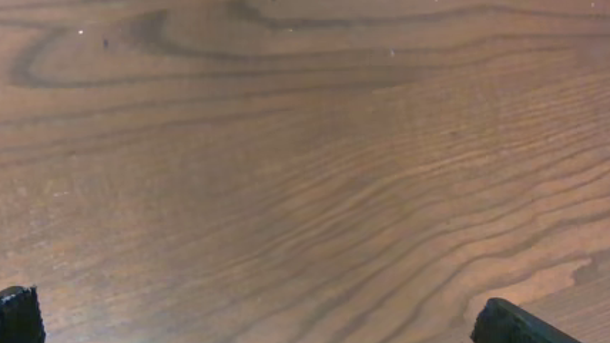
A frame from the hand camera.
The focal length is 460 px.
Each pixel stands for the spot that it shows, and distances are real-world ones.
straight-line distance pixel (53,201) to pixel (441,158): 0.295 m
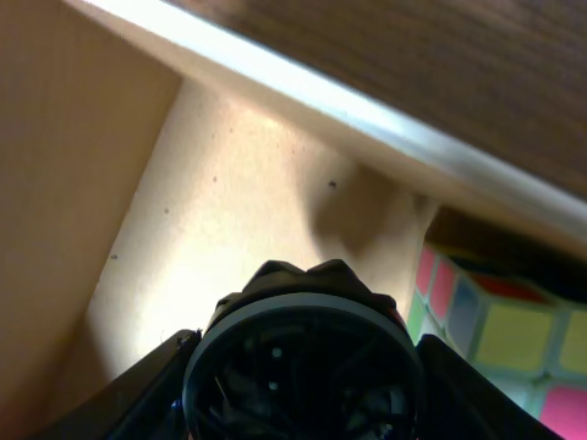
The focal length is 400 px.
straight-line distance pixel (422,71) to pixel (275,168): 0.064 m
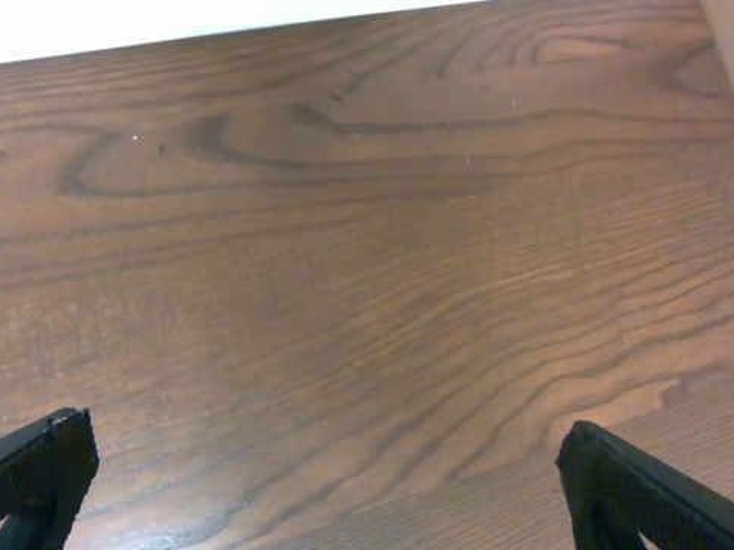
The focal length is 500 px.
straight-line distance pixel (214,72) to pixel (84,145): 0.106 m
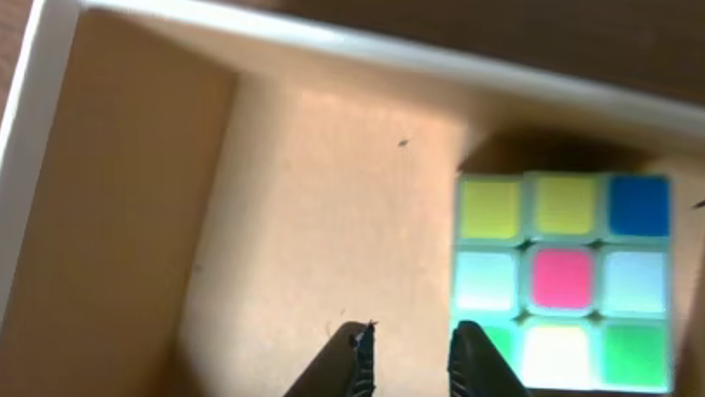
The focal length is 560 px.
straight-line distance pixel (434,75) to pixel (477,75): 0.009 m
